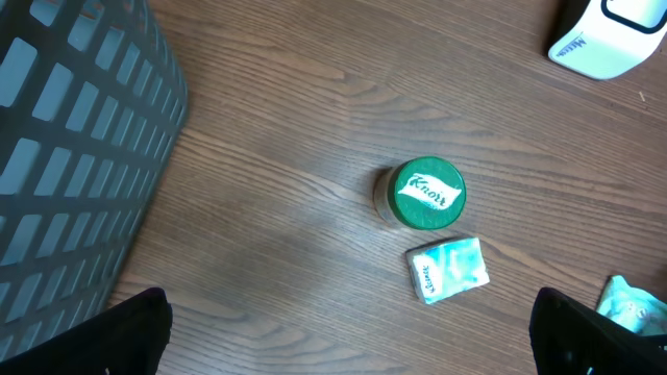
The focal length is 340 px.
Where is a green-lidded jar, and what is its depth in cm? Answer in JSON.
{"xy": [420, 194], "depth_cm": 29.4}
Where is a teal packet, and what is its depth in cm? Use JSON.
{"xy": [448, 269], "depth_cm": 35.0}
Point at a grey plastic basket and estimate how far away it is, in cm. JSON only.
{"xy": [94, 88], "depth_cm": 17.9}
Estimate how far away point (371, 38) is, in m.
0.39
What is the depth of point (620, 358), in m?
0.06
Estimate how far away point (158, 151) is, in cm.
29.9
